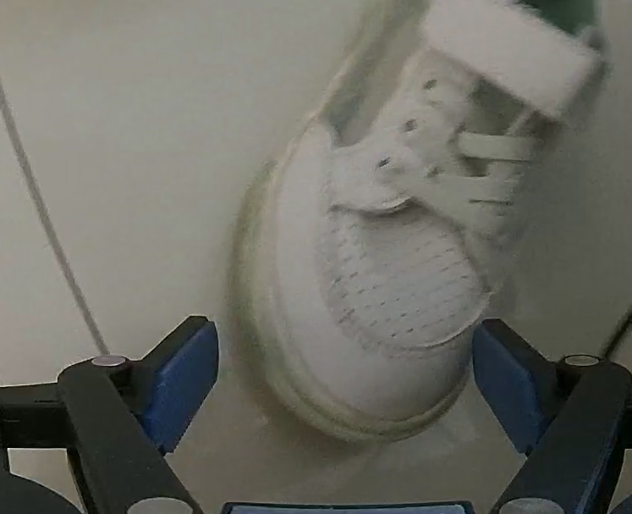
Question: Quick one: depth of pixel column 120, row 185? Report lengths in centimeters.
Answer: 18.6

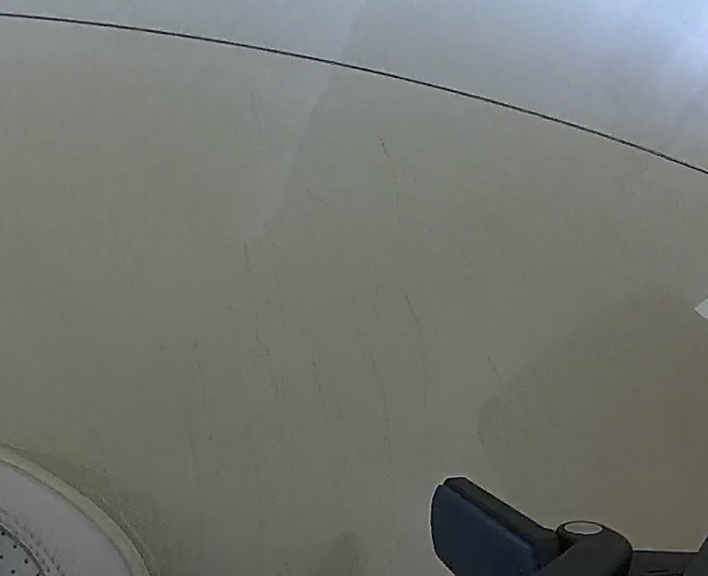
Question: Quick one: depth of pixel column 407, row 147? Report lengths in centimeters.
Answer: 25.8

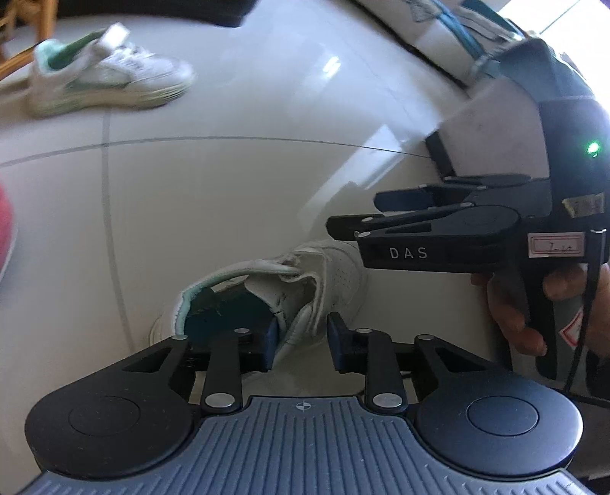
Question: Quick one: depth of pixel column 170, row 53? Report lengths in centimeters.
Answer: 28.5

